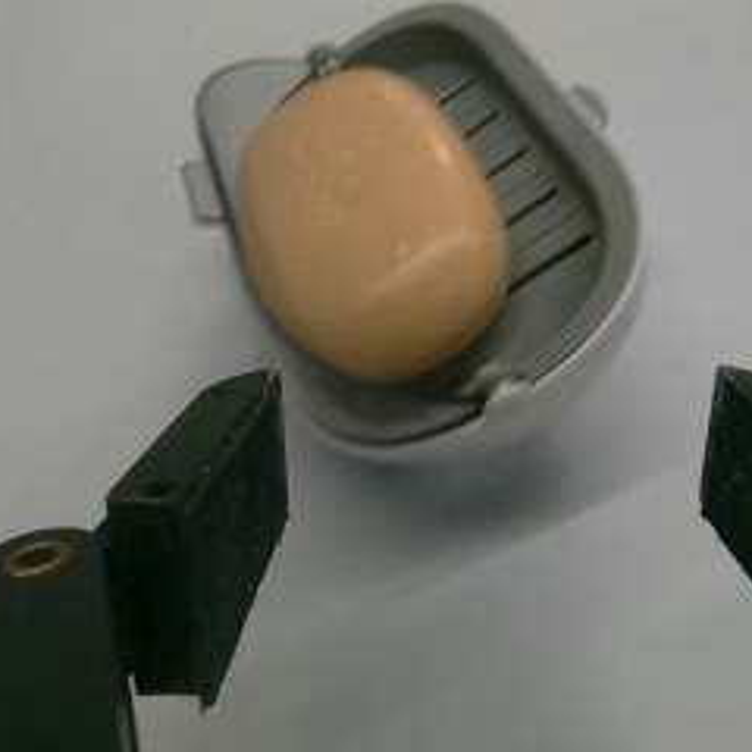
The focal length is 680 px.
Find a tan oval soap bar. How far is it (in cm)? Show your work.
Position in the image: (371, 211)
Endpoints: (261, 297), (475, 160)
Size in pixels = √((475 - 261)² + (297 - 160)²) = 254 px
Real size ≈ 5.2 cm
Depth = focal length × real size / size in pixels = 680 × 5.2 / 254 = 13.9 cm
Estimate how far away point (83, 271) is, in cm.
21.2
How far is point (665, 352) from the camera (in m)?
0.191
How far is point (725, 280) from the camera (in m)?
0.207
